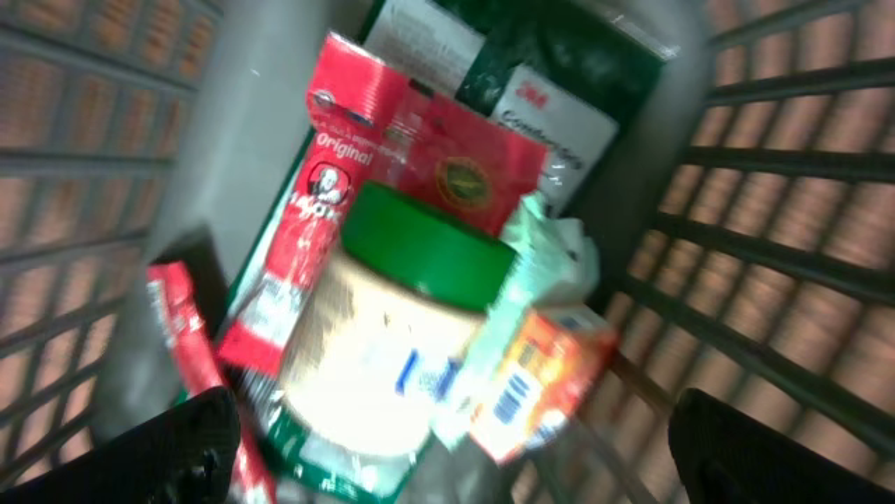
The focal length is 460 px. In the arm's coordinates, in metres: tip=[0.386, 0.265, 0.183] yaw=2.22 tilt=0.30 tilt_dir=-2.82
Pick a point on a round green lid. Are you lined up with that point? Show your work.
Round green lid: at (434, 254)
Going straight down, the gripper lands at: (429, 315)
Offset right in the picture ≈ 0.003 m
Offset up in the picture ≈ 0.022 m
Picture right, in the arm's axes = (cos(yaw), sin(yaw)) = (cos(2.22), sin(2.22)) = (-0.605, 0.797)
Picture up, in the arm's axes = (-sin(yaw), cos(yaw)) = (-0.797, -0.605)
Move = offset right * picture right + offset up * picture up = 0.003 * (-0.605, 0.797) + 0.022 * (-0.797, -0.605) = (-0.019, -0.011) m
New position = tip + move = (0.386, 0.265) + (-0.019, -0.011) = (0.367, 0.254) m
Length of the move = sqrt((-0.019)^2 + (-0.011)^2) = 0.022 m
Lined up (within 0.02 m)? 0.022 >= 0.02, so no
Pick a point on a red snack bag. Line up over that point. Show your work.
Red snack bag: at (169, 284)
Going straight down, the gripper lands at: (429, 315)
Offset right in the picture ≈ -0.124 m
Offset up in the picture ≈ -0.005 m (measured parallel to the ground, though from here the point appears above the landing spot)
Picture right, in the arm's axes = (cos(yaw), sin(yaw)) = (cos(2.22), sin(2.22)) = (-0.605, 0.797)
Picture up, in the arm's axes = (-sin(yaw), cos(yaw)) = (-0.797, -0.605)
Move = offset right * picture right + offset up * picture up = -0.124 * (-0.605, 0.797) + (-0.005) * (-0.797, -0.605) = (0.079, -0.096) m
New position = tip + move = (0.386, 0.265) + (0.079, -0.096) = (0.465, 0.169) m
Length of the move = sqrt(0.079^2 + (-0.096)^2) = 0.124 m
Lined up before the move (within 0.02 m)? 0.124 >= 0.02, so no
